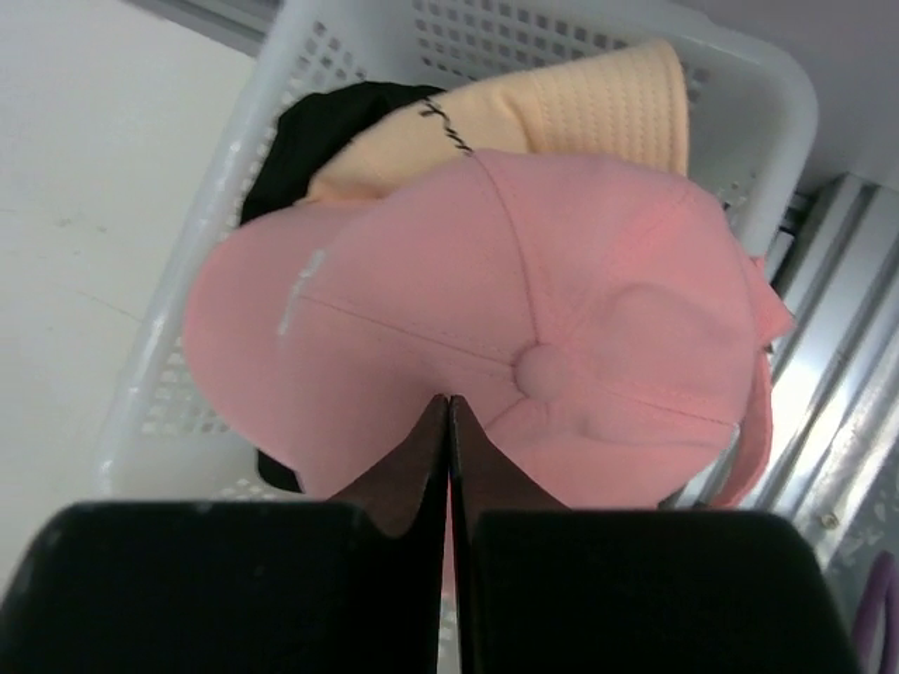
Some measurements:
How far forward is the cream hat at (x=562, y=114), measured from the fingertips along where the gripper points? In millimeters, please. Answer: 138 millimeters
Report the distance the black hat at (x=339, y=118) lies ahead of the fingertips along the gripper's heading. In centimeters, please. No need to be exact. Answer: 18 centimeters
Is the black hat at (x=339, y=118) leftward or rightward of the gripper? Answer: left
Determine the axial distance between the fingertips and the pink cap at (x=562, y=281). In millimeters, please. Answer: 35 millimeters
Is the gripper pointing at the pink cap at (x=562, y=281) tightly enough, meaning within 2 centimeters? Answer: nope
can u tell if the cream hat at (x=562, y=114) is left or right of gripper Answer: right
